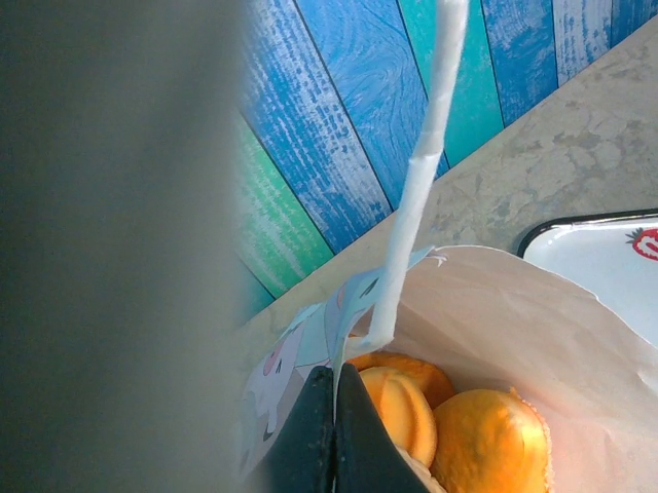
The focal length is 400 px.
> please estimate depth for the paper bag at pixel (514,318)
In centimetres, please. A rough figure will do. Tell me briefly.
The paper bag at pixel (514,318) is at a depth of 12 cm.
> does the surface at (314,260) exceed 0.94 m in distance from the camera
nope
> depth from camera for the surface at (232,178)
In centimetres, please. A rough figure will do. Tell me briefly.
From the viewpoint of this photo, the surface at (232,178) is 41 cm away.
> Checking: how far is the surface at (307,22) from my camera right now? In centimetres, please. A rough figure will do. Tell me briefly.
The surface at (307,22) has a depth from the camera of 37 cm.
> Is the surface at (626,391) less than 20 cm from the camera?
yep
